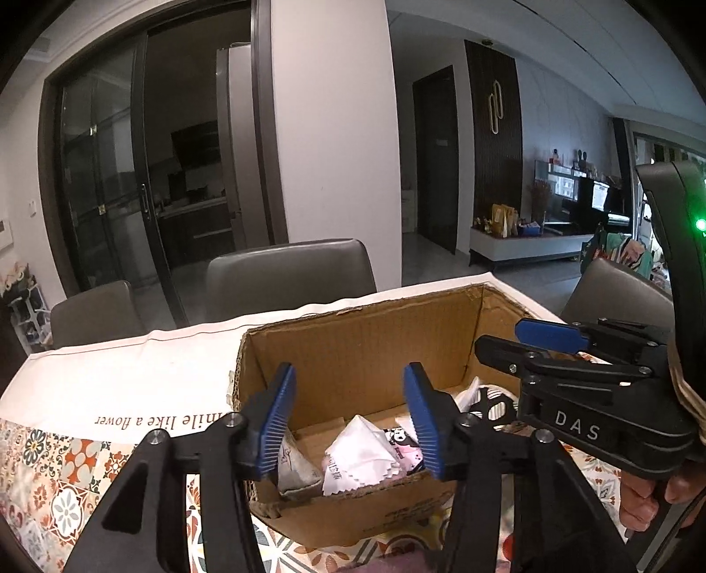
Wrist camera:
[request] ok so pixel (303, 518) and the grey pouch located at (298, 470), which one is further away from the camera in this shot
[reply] grey pouch located at (298, 470)
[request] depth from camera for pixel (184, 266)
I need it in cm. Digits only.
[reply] 286.3
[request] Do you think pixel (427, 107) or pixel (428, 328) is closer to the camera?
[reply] pixel (428, 328)
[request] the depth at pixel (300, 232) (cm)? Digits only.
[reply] 126.3
